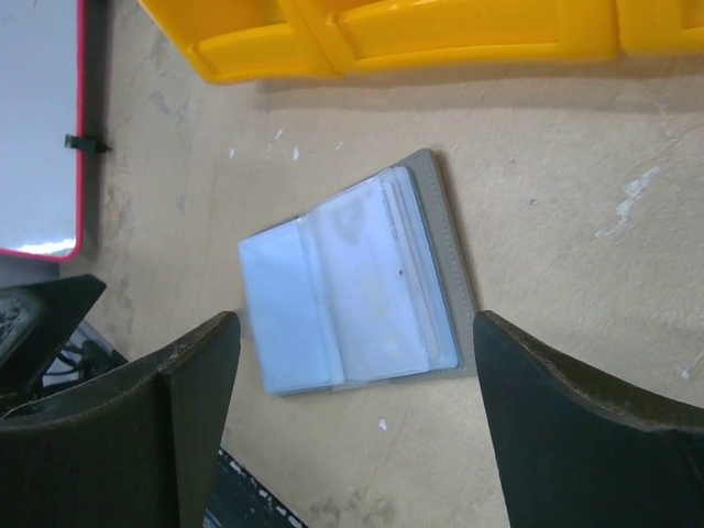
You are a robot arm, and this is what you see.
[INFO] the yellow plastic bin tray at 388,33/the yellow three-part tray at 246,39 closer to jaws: The yellow plastic bin tray
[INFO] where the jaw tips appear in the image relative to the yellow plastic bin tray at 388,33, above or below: Below
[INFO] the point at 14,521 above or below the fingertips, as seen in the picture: Below
